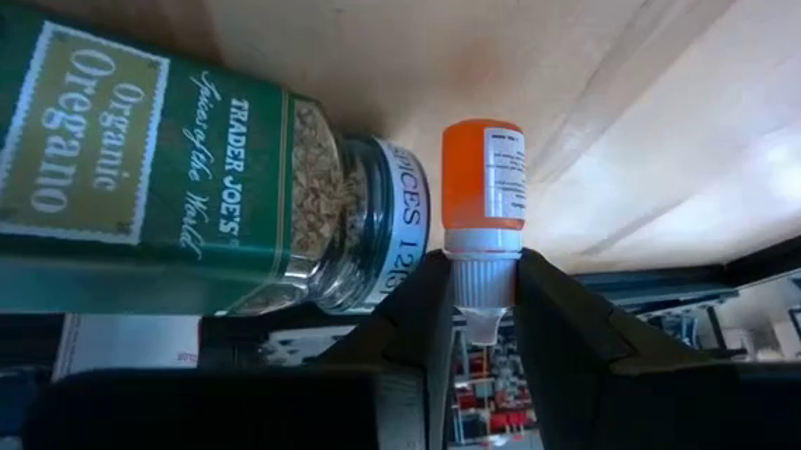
Prompt: If the small orange bottle at column 482, row 214 slid into the spice jar at column 360, row 213, which way would the spice jar at column 360, row 213 get knocked from the camera's view, right or left?
Response: left

Prompt: If a cursor that belongs on the spice jar at column 360, row 213 sat on the small orange bottle at column 482, row 214 instead, which way would it be off, left or right?
Response: right

